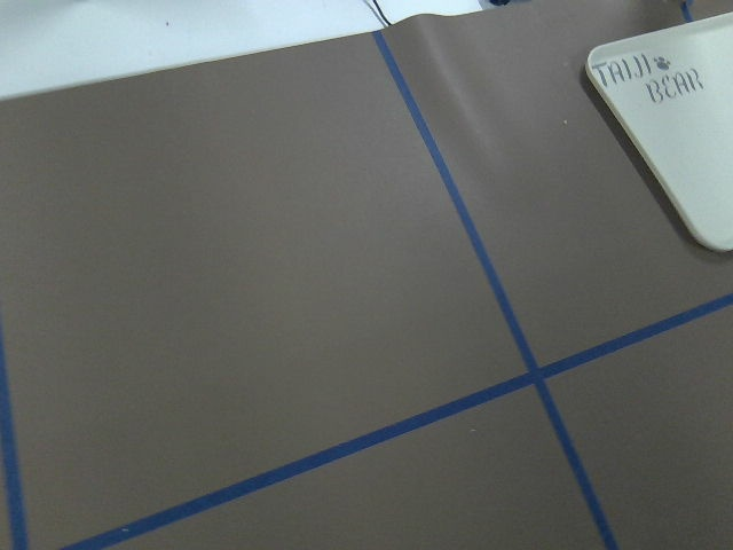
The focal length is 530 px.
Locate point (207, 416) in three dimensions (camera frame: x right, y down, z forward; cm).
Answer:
(-12.3, 10.7, 41.3)

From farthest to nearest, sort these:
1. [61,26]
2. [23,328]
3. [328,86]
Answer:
1. [61,26]
2. [328,86]
3. [23,328]

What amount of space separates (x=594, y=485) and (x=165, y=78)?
1.754ft

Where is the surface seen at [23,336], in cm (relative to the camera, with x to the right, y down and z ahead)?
(-26.8, 4.5, 41.4)

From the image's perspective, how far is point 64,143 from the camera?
476 millimetres

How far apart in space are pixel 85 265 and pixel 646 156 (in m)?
0.555

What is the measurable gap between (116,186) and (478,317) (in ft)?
1.118

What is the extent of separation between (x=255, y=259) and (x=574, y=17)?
479 millimetres

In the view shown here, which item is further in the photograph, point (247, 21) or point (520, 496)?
point (247, 21)

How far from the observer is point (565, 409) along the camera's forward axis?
1.501ft

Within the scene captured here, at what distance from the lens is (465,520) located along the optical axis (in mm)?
414

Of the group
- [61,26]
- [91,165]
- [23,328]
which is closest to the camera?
[23,328]

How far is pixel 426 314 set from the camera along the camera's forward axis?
46.9cm

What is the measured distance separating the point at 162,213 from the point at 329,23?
0.378m

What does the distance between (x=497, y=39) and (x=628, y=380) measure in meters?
0.390

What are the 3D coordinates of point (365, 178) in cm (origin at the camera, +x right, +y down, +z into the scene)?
(-0.1, -9.6, 51.0)

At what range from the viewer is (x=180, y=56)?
640 millimetres

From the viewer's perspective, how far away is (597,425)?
457 millimetres

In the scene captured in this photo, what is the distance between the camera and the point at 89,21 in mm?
644

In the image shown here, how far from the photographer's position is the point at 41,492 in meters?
0.379

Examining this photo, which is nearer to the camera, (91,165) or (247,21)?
(91,165)

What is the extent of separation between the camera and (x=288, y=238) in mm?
475

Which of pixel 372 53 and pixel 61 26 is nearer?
pixel 372 53
